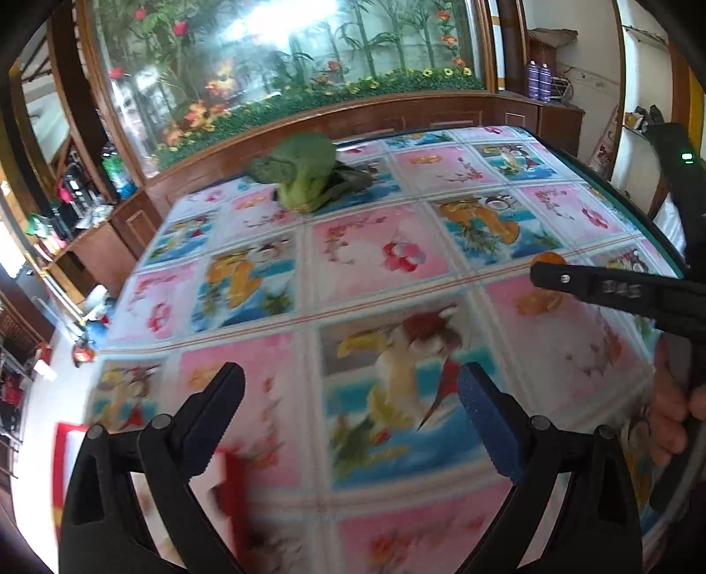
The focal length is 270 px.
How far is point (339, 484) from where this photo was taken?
0.449ft

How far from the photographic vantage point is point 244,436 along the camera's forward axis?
0.547ft

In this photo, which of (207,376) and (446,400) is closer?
(446,400)

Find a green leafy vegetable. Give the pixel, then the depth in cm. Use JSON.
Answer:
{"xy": [304, 177], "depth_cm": 30.6}

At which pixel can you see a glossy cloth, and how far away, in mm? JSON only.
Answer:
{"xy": [375, 247], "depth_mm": 270}

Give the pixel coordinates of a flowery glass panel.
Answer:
(287, 65)

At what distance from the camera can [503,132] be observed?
0.413 m

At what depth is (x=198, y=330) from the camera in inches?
9.54

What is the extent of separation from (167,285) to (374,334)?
0.282m

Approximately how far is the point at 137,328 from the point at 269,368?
0.207 m

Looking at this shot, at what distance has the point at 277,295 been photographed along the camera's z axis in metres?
0.252

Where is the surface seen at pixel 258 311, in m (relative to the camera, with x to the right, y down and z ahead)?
(-0.086, 0.020, 0.244)

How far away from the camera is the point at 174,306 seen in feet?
0.900

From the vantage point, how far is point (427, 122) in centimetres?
103.3

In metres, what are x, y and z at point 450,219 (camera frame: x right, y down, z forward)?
(0.112, -0.079, 0.280)

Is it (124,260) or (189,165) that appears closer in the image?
(189,165)

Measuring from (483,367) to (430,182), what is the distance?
0.873 feet

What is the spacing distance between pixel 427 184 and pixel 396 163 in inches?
3.13

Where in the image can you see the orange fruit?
(548, 258)

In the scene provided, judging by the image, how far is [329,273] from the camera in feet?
0.845

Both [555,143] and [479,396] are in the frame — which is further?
[555,143]
